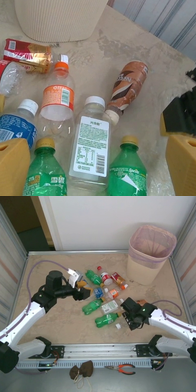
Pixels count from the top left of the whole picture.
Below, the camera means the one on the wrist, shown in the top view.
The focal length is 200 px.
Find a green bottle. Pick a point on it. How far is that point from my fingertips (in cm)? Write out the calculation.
Where the fingertips would meet: pixel (95, 144), depth ≈ 9.4 cm
Green bottle: pixel (128, 175), depth ≈ 29.2 cm
Forward = object depth - fingertip depth = 29.2 - 9.4 = 19.8 cm
Right of the fingertips ≈ 4.9 cm
Down from the fingertips ≈ 11.9 cm
Distance = √(forward² + right² + down²) = √(19.8² + 4.9² + 11.9²) = 23.6 cm
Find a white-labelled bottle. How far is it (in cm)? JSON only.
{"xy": [88, 147], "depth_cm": 32.0}
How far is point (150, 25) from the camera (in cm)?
75.6
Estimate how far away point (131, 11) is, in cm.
76.5
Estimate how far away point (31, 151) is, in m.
0.311
